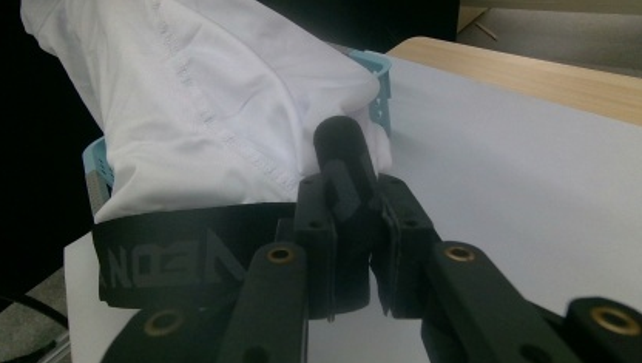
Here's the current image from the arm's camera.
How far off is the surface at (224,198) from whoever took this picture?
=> 138mm
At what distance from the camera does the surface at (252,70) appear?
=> 167mm
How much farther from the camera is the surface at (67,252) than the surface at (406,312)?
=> 319mm
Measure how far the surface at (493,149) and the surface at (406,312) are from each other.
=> 288mm
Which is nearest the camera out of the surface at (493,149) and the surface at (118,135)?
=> the surface at (118,135)
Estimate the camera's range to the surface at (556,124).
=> 318mm
